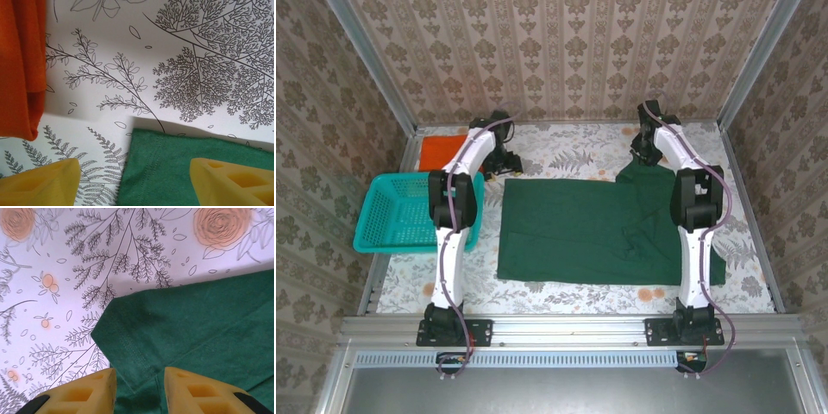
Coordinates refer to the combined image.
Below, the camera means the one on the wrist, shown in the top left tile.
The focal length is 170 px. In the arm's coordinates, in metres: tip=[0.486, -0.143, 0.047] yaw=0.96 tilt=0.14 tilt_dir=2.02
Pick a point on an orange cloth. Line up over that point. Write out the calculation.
Orange cloth: pixel (21, 64)
Where the gripper would land: (138, 140)
Offset right in the image ≈ -0.058 m
Offset up in the image ≈ 0.056 m
Image right, in the arm's axes = (cos(yaw), sin(yaw)) = (cos(0.96), sin(0.96)) = (0.574, 0.819)
Image up, in the arm's axes = (-sin(yaw), cos(yaw)) = (-0.819, 0.574)
Move = offset right * image right + offset up * image up = -0.058 * (0.574, 0.819) + 0.056 * (-0.819, 0.574) = (-0.079, -0.015) m
Goal = tip + move = (0.486, -0.143) + (-0.079, -0.015) = (0.407, -0.158) m
Length of the move = sqrt((-0.079)^2 + (-0.015)^2) = 0.080 m
Lined up to begin with (within 0.02 m)? 0.080 >= 0.02, so no
